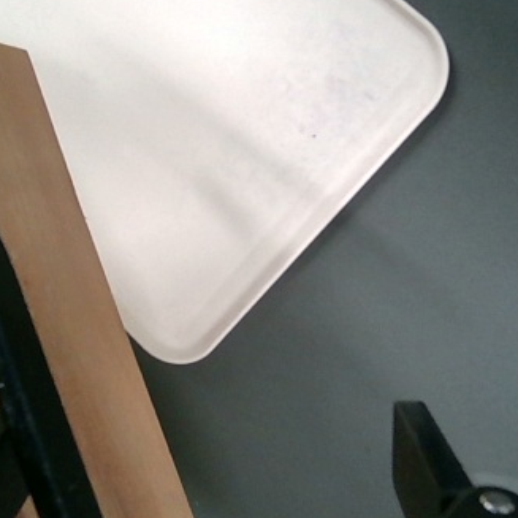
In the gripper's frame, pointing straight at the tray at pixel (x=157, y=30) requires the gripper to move up.
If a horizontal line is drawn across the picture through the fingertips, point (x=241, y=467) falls below it.
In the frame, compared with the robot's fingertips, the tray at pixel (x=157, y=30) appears higher.
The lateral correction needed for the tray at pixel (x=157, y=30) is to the left.
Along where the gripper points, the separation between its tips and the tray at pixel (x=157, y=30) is 25.6 centimeters.
